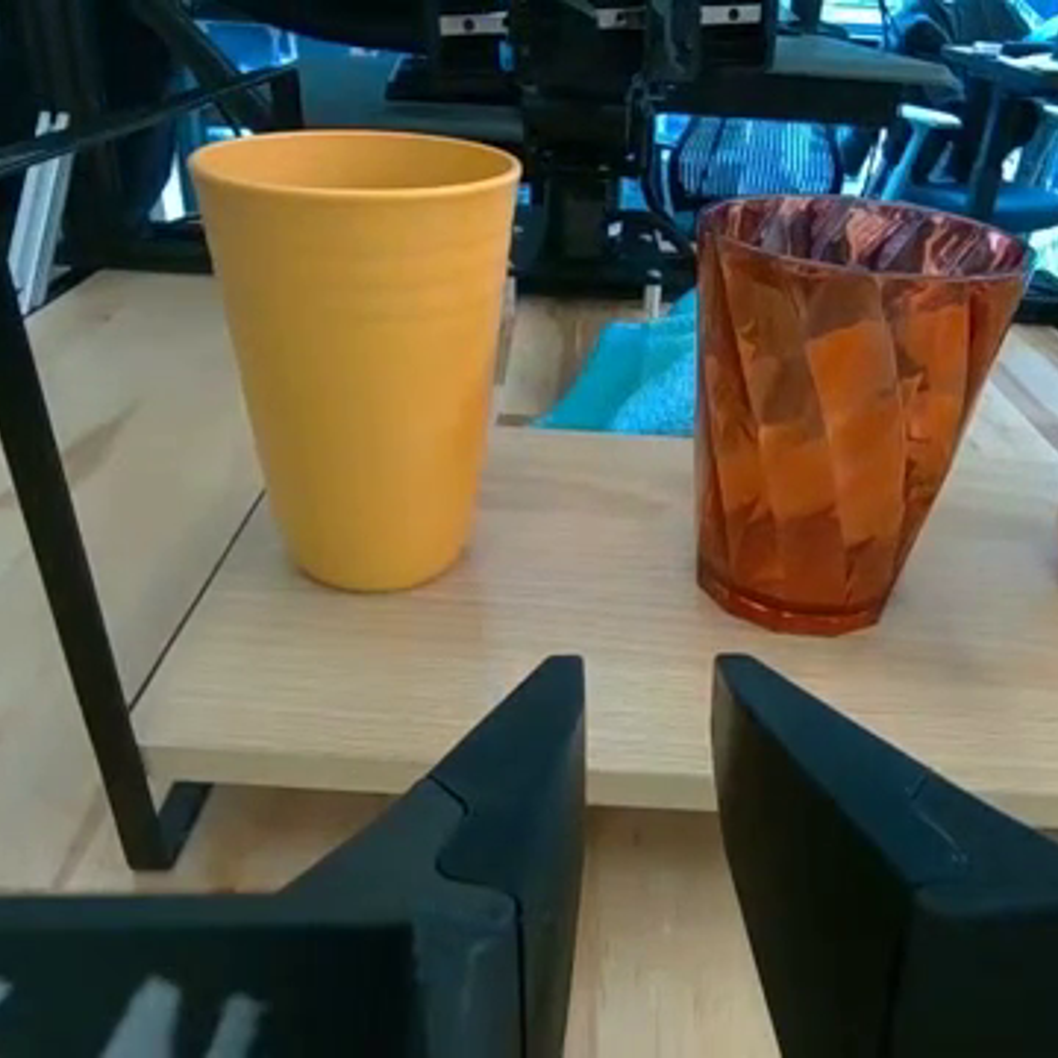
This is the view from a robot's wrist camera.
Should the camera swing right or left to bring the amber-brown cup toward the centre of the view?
right
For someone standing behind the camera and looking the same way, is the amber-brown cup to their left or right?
right
